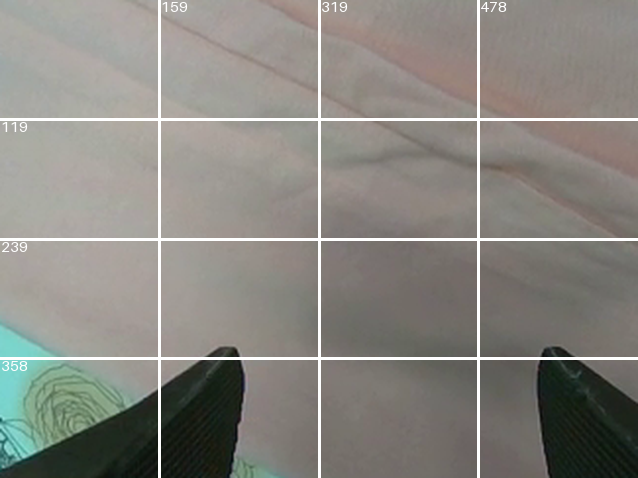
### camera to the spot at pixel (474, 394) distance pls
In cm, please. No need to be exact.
18 cm

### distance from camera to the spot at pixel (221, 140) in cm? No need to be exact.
19 cm

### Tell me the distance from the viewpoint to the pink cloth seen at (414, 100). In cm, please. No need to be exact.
17 cm

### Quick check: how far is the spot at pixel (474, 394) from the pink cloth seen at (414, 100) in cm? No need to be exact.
7 cm

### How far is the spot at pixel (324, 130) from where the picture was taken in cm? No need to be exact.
18 cm

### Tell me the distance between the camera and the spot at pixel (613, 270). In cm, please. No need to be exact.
16 cm

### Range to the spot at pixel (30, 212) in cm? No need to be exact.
21 cm

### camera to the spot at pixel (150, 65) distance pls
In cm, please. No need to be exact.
19 cm

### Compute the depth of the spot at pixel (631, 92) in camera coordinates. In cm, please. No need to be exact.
15 cm

